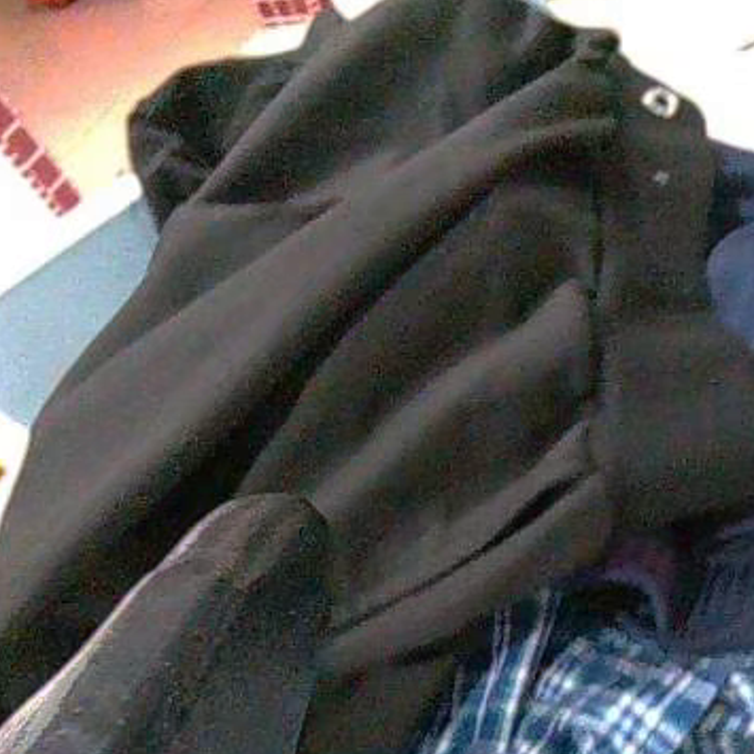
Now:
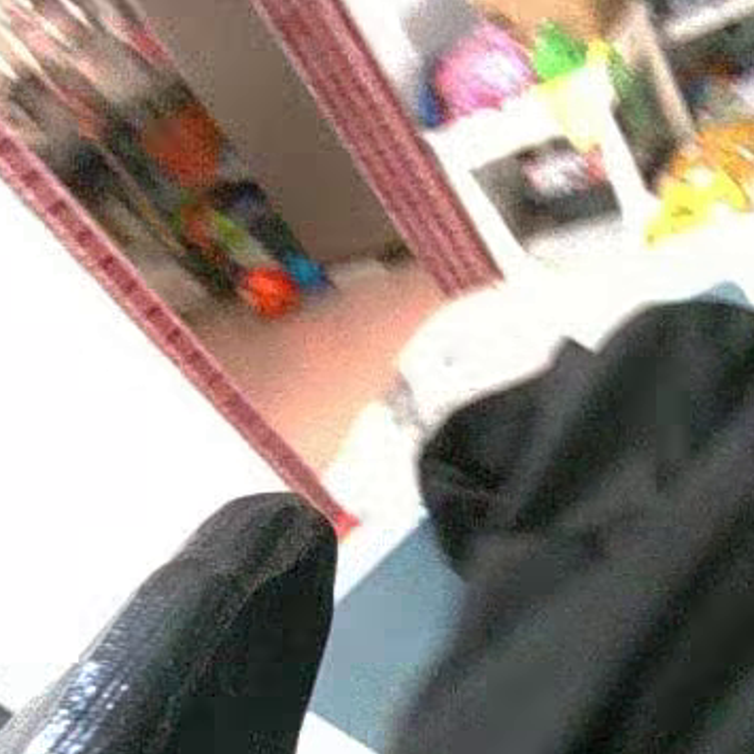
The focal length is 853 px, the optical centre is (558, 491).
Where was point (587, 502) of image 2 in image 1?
[315, 183]
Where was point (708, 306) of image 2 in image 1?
[499, 0]
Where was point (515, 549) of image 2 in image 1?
[216, 220]
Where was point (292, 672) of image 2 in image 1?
on the gripper
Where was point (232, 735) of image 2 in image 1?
on the gripper
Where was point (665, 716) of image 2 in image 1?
[340, 396]
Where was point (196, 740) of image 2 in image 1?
on the gripper
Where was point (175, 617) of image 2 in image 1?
on the gripper
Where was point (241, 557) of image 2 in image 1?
on the gripper
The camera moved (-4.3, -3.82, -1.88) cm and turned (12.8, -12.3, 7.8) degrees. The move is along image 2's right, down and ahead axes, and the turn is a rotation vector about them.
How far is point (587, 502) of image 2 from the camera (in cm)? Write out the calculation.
In image 1: (315, 183)
Lens distortion: small
With the camera's turn undone = (315, 183) rotated by (-12.8, 12.3, -7.8) degrees = (488, 413)
Parallax in x = 488 - 587 = -99 px
Pixels from centre = 488 - 558 = -70 px
Depth = (focal length * move right - pixels from centre * move ahead) / parallax = (853 * (-4.3) - (-70) * (-1.88)) / (-99) = (-3667.9 - 131.6) / (-99) = -3799.5 / (-99) = 38.4 cm
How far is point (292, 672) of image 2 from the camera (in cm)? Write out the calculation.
In image 1: it moves with the camera, so can't triangulate
Depth: about 8.4 cm
